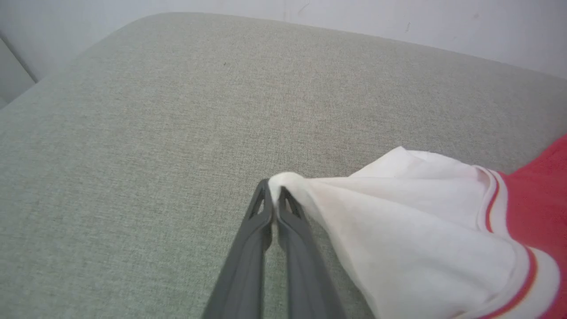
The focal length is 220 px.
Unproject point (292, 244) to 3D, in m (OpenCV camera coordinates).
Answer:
(0.003, 0.029, 0.069)

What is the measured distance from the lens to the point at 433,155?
0.154 meters

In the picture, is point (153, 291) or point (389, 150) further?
point (389, 150)

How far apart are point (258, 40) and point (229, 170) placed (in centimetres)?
20.3

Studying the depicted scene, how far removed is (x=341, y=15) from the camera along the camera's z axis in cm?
46.5

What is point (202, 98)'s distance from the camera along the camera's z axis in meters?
0.192

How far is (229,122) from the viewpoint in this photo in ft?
0.572

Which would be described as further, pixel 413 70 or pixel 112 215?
pixel 413 70

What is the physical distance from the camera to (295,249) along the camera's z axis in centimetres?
6.6

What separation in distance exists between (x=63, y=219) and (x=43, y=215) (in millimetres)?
15

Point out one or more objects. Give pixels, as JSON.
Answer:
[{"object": "white sleeve", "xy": [398, 235]}]

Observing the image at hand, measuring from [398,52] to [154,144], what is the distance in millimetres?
301

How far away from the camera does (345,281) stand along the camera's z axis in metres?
0.113

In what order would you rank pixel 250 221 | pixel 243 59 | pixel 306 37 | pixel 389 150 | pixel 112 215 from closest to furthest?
pixel 250 221
pixel 112 215
pixel 389 150
pixel 243 59
pixel 306 37

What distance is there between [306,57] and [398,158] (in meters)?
0.158

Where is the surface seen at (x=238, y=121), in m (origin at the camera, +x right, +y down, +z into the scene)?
(-0.034, -0.026, 0.175)

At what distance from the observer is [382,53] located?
0.897 feet

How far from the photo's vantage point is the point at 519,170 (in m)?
0.160
